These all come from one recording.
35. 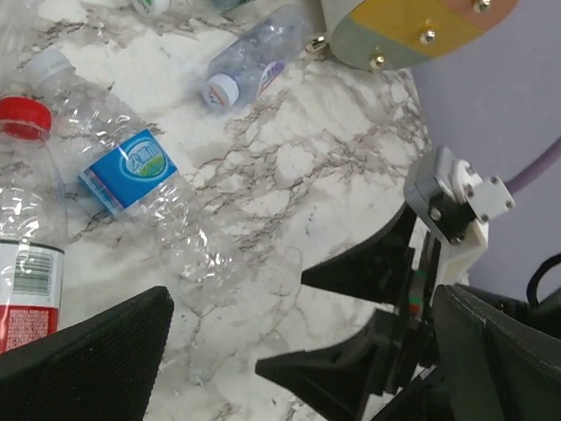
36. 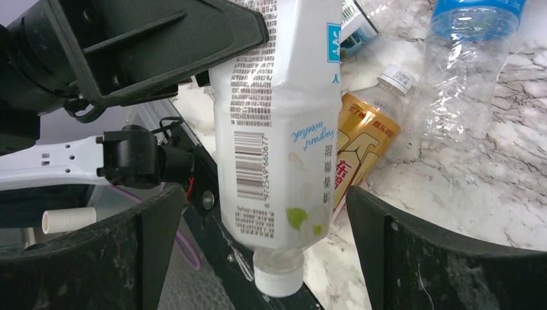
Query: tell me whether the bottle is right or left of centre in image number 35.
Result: left
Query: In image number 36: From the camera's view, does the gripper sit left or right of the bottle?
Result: left
